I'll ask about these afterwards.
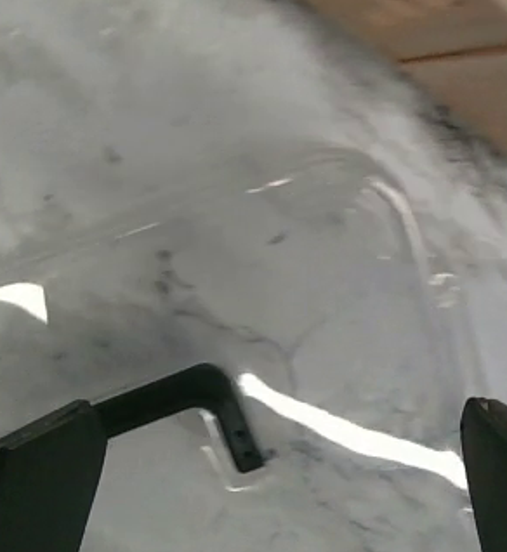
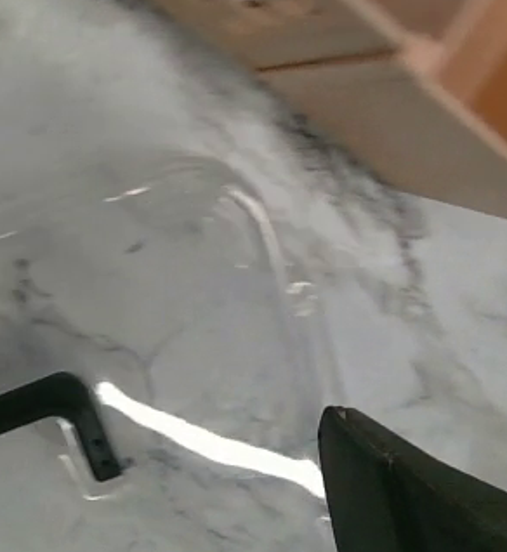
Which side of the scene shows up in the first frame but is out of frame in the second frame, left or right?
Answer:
left
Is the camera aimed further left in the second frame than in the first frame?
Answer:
no
